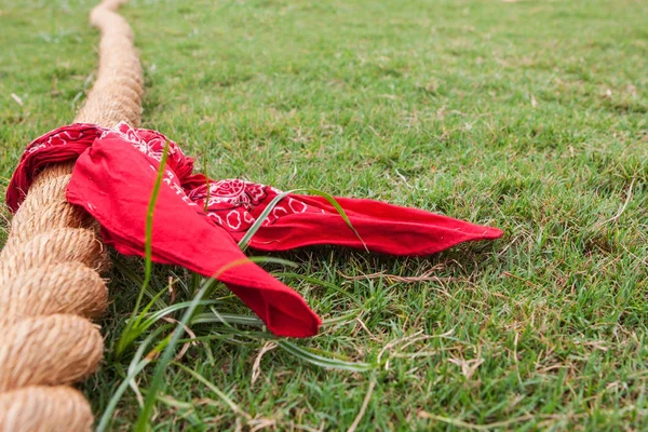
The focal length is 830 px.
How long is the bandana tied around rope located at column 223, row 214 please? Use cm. 32.0cm
